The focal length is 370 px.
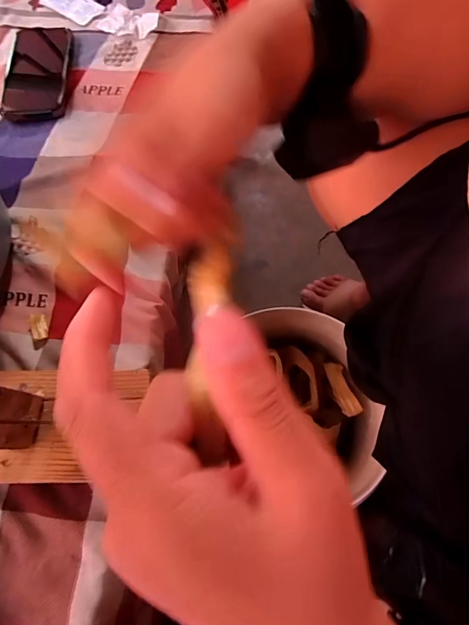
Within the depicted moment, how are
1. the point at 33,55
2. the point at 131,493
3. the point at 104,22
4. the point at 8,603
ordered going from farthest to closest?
the point at 33,55 → the point at 104,22 → the point at 8,603 → the point at 131,493

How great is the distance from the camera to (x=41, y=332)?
35.2 cm

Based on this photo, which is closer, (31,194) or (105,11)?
(31,194)

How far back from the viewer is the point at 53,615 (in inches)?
10.89

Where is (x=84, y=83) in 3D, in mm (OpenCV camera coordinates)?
(-196, -299, 478)

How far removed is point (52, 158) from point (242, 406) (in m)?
0.444

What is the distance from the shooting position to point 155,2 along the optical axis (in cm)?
53.2

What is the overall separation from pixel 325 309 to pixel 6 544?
56.4 centimetres

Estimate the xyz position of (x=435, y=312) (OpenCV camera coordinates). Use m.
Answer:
(0.185, 0.000, 0.337)

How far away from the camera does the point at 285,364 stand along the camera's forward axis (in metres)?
0.553

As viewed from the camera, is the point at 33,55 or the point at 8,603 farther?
the point at 33,55

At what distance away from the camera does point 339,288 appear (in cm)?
71.3

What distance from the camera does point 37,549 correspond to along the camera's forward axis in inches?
11.51

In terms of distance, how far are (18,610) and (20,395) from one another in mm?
167

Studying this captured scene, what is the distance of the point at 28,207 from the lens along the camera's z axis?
1.347 ft

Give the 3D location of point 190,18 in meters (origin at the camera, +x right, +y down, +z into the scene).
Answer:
(-0.061, -0.415, 0.517)

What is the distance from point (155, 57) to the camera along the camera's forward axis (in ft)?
1.608

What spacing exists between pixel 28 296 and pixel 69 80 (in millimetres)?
304

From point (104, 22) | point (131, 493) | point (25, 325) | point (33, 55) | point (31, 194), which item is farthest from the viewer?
point (33, 55)

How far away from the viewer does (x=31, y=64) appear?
2.313ft

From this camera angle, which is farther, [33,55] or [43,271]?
[33,55]

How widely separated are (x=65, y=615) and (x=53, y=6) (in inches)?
29.12
